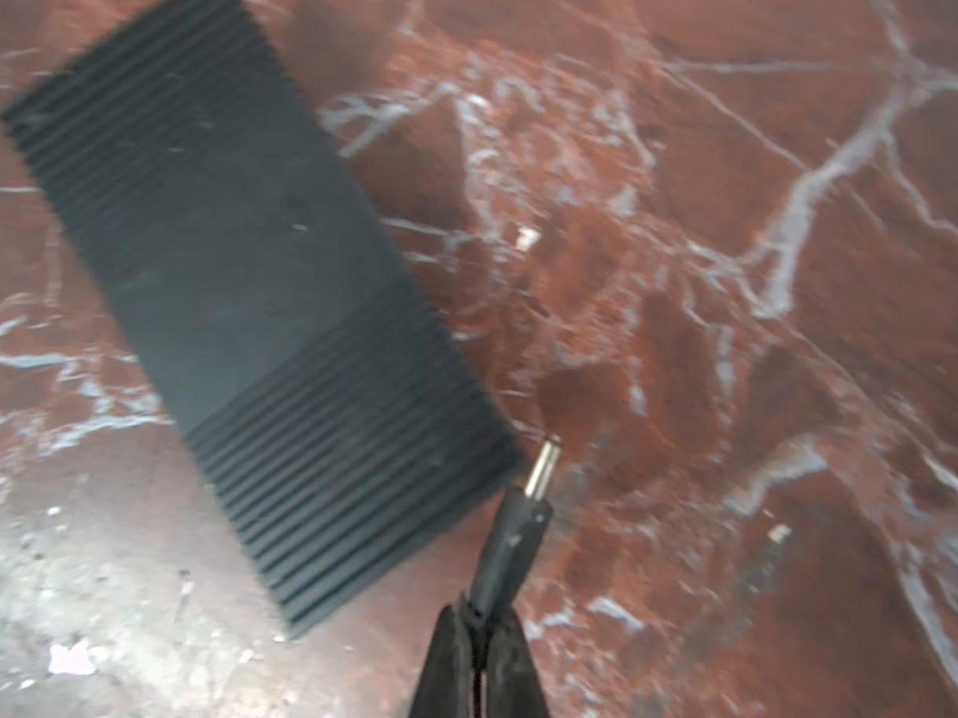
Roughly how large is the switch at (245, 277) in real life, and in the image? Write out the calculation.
Actual size: about 13.9 cm
Edges: (101, 41), (413, 552)
Apparent size = sqrt((413 - 101)^2 + (552 - 41)^2) = 599 px
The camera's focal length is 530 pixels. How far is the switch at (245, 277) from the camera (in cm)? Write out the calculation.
Depth = focal length * actual size / apparent size = 530 * 13.9 / 599 = 12.3 cm
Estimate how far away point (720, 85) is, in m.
0.155
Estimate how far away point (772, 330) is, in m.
0.149
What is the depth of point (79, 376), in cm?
15.1
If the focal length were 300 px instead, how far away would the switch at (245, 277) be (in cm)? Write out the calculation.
Depth = focal length * actual size / apparent size = 300 * 13.9 / 599 = 7.0 cm
